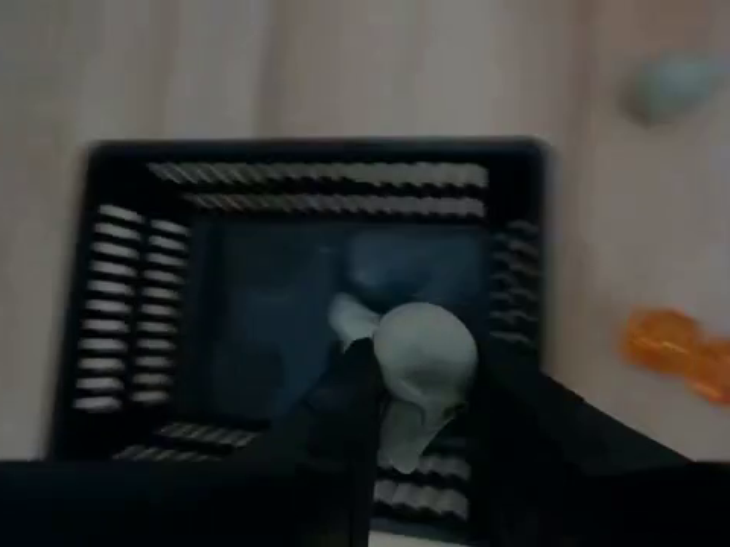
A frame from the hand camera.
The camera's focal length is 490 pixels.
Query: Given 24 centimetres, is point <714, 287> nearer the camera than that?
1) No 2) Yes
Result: 2
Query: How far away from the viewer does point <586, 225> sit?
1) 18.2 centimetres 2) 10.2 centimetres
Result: 1
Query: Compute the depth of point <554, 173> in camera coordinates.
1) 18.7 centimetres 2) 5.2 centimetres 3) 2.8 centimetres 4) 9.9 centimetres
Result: 1
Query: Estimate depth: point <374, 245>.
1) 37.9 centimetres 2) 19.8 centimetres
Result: 2
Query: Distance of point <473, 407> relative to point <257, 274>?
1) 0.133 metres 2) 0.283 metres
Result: 1
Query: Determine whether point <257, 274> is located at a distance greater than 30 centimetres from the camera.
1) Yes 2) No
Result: 2
